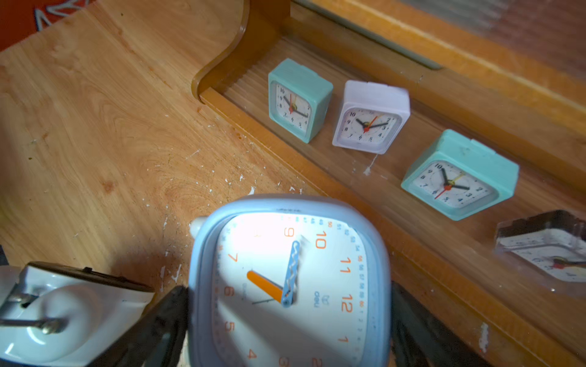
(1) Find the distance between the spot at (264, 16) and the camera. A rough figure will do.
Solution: 28 centimeters
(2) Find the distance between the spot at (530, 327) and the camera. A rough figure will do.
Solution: 17 centimeters
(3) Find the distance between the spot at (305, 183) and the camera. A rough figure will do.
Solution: 25 centimeters
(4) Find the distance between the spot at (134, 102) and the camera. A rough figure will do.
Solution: 30 centimeters
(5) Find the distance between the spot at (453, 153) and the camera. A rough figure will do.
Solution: 17 centimeters
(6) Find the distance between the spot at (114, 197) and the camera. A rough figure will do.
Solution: 25 centimeters
